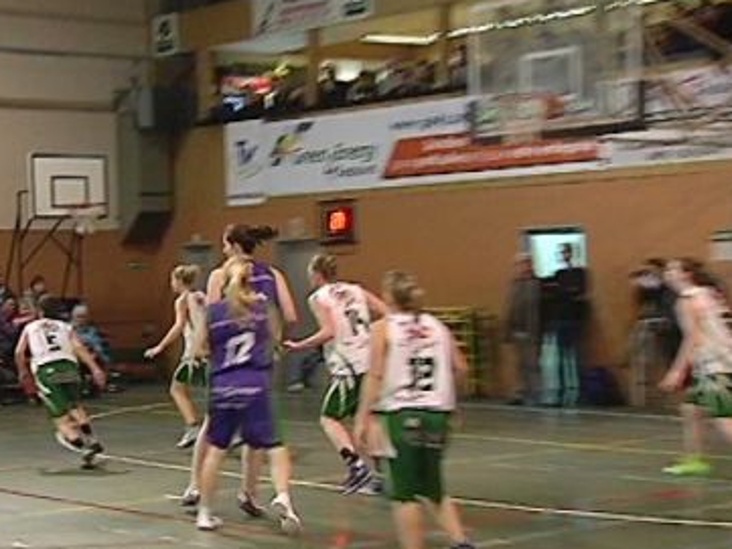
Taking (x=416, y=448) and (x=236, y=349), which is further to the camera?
(x=236, y=349)

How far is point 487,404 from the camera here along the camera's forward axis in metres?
22.3

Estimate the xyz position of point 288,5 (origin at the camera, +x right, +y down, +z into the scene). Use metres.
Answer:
(-1.28, -4.47, 26.72)

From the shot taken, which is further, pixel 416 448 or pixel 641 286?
pixel 641 286

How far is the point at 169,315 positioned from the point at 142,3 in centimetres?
586

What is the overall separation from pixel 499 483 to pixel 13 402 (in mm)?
11897

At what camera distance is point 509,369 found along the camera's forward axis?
75.8 feet

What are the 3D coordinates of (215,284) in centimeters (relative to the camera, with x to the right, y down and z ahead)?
(-104, 7, 1114)

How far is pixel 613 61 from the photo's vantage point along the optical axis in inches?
714

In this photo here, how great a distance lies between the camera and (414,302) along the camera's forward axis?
30.1ft

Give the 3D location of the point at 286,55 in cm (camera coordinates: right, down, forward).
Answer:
(-136, -376, 2764)

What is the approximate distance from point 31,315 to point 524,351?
7546 millimetres

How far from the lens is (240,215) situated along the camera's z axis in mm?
27589

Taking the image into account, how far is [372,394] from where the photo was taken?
9262 millimetres

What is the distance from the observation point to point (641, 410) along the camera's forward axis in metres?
20.7

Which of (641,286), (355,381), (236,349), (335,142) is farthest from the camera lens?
(335,142)

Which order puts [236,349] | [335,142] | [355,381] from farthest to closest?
[335,142] > [355,381] > [236,349]

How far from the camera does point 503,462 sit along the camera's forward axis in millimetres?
15173

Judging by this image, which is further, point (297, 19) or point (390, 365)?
point (297, 19)

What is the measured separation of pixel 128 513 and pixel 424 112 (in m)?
13.1

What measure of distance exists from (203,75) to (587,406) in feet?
35.0

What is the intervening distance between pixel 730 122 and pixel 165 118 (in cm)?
1168

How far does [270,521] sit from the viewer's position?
11524 millimetres
